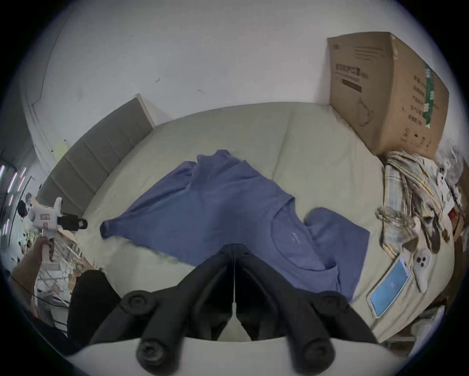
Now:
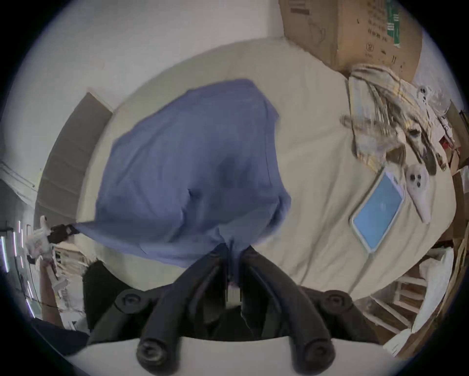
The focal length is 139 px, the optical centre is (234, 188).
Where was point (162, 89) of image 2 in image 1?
[213, 130]
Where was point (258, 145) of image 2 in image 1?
[314, 230]
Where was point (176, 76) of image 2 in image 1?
[229, 121]
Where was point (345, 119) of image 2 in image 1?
[379, 213]
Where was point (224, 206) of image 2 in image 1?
hidden
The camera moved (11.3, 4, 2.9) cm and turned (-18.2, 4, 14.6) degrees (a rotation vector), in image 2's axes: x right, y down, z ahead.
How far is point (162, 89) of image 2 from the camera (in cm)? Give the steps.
In image 1: (213, 130)
Lens distortion: too large to triangulate
Depth ≈ 51.2 cm
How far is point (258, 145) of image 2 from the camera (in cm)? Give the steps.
In image 1: (314, 230)
Lens distortion: too large to triangulate
Depth ≈ 24.2 cm
